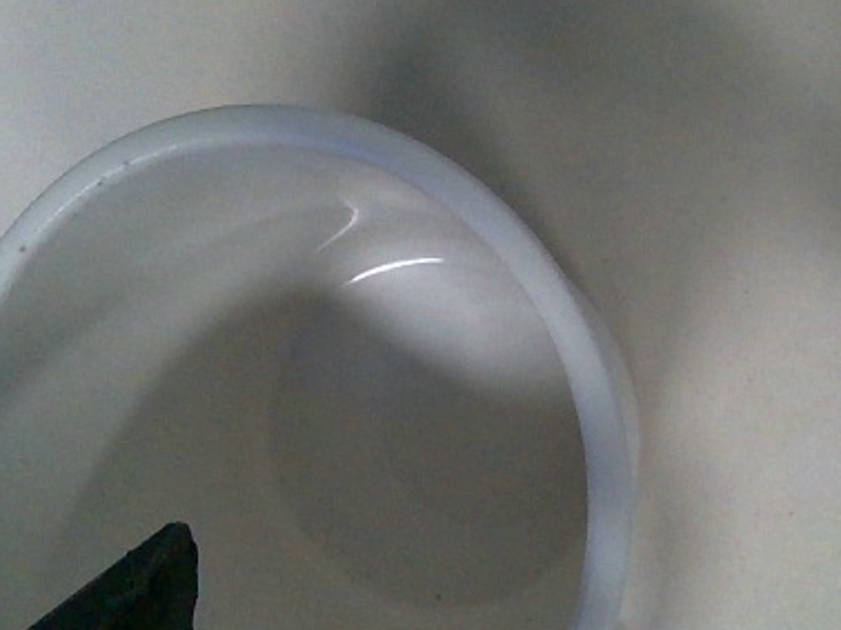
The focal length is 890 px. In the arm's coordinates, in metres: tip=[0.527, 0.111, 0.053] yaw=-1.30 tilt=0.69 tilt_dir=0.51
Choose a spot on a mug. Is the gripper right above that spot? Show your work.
Mug: pixel (317, 368)
Spot straight below the gripper: (561, 554)
Gap right in the picture ≈ -0.061 m
Gap up in the picture ≈ 0.031 m
Picture right, in the arm's axes = (cos(yaw), sin(yaw)) = (cos(-1.30), sin(-1.30)) = (0.267, -0.964)
Picture up, in the arm's axes = (-sin(yaw), cos(yaw)) = (0.964, 0.267)
Move = gap right · picture right + gap up · picture up = -0.061 · (0.267, -0.964) + 0.031 · (0.964, 0.267) = (0.014, 0.067) m
Goal = tip + move = (0.527, 0.111) + (0.014, 0.067) = (0.541, 0.178) m
Distance to move = √(0.014² + 0.067²) = 0.068 m
Lined up (within 0.02 m)? 0.068 ≥ 0.02, so no
